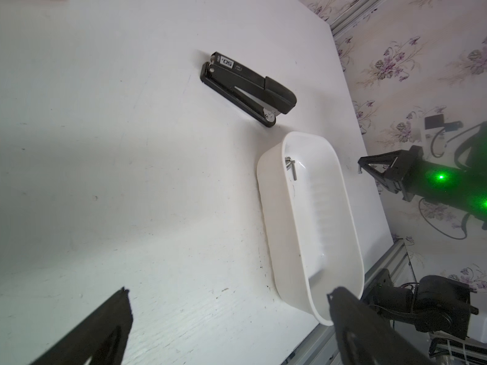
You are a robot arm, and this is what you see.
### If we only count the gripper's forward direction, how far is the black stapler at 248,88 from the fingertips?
Around 0.276 m

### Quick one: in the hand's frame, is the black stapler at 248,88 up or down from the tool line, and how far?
0.064 m up

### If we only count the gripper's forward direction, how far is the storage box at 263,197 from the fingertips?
Around 0.203 m

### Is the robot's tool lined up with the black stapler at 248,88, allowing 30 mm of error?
No

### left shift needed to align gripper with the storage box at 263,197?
No

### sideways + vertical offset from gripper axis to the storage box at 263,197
0.046 m right, then 0.071 m down

